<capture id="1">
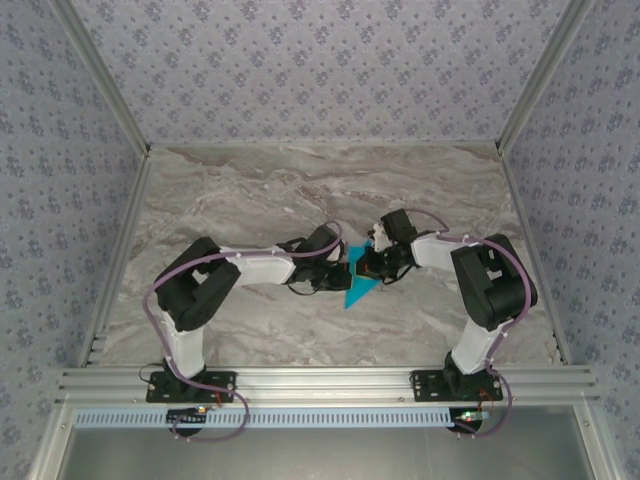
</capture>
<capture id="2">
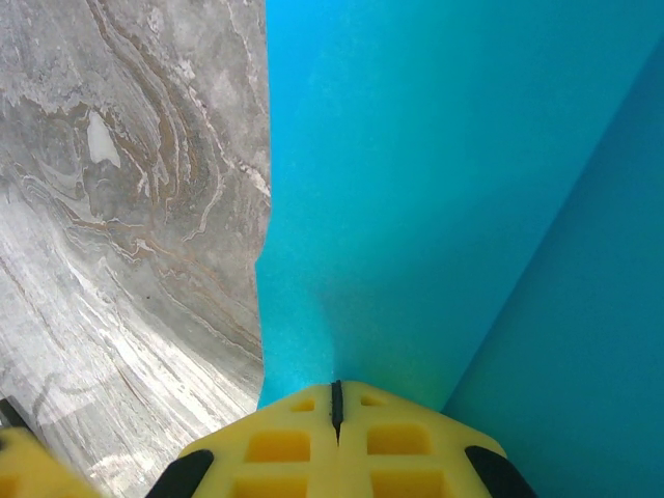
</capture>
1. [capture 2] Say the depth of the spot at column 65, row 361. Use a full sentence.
Measured from the camera, the spot at column 65, row 361 is 24.5 cm away.
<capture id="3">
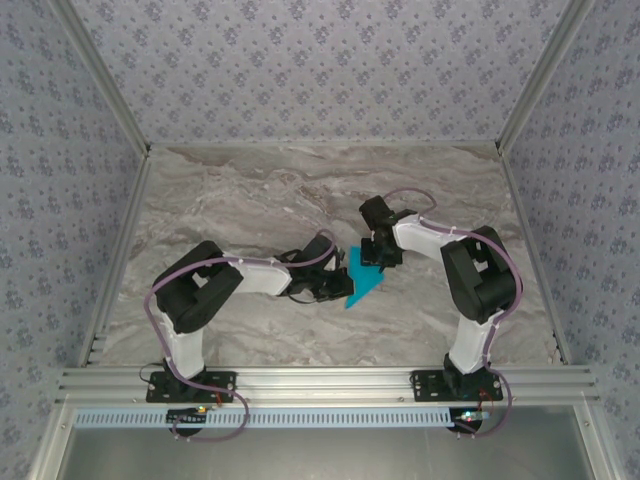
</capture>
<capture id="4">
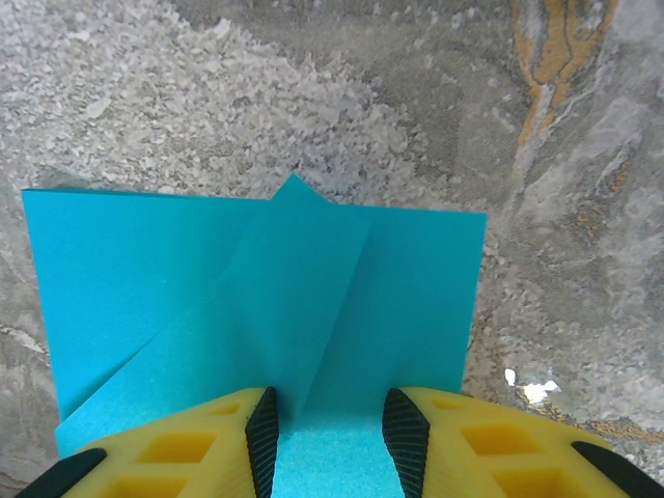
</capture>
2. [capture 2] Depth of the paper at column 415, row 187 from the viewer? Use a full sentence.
The camera sees the paper at column 415, row 187 at a depth of 6.8 cm.
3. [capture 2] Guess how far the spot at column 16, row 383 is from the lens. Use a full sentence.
The picture puts the spot at column 16, row 383 at a depth of 38.1 cm.
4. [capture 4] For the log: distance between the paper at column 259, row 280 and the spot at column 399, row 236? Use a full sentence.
Taking depth into account, the paper at column 259, row 280 and the spot at column 399, row 236 are 3.0 cm apart.
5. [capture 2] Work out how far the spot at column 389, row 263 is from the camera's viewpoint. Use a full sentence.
The z-distance from the camera to the spot at column 389, row 263 is 7.6 cm.
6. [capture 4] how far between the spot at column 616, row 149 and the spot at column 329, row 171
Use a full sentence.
Between the spot at column 616, row 149 and the spot at column 329, row 171, the distance is 5.2 cm.
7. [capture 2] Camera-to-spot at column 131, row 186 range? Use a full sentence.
The range from the camera to the spot at column 131, row 186 is 13.1 cm.
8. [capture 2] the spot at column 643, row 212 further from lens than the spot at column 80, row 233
No
